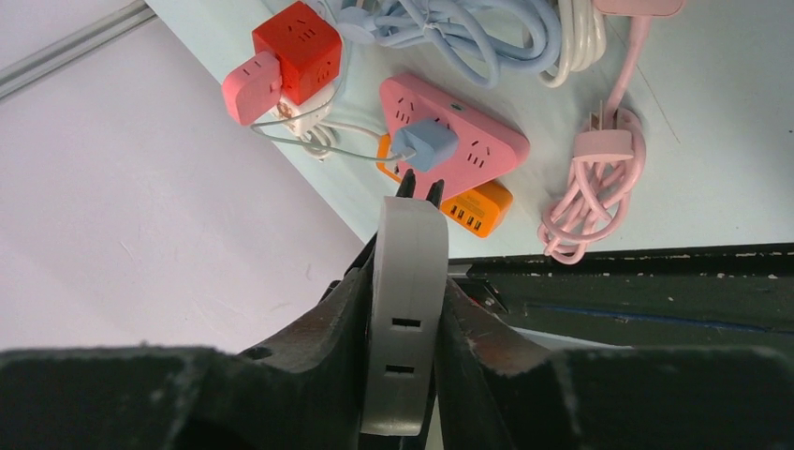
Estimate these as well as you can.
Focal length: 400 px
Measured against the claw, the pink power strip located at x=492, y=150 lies right.
